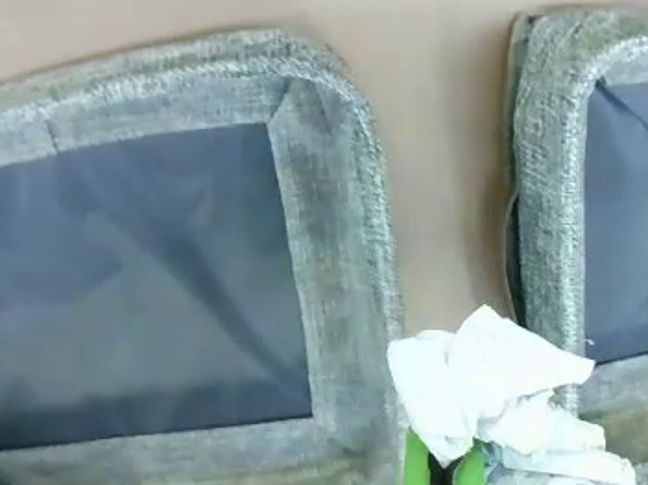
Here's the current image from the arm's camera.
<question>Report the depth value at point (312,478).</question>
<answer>34.3 cm</answer>
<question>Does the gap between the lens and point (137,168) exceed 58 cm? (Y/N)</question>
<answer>N</answer>
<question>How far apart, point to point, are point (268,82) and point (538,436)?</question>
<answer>19.5 cm</answer>
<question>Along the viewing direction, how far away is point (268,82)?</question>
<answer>27.8 cm</answer>
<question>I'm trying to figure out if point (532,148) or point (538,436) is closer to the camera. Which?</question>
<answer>Point (538,436)</answer>
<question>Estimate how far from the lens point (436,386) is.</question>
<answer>13.4 cm</answer>
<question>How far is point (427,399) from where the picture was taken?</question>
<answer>13.3 cm</answer>
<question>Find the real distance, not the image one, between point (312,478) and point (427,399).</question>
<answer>23.2 cm</answer>
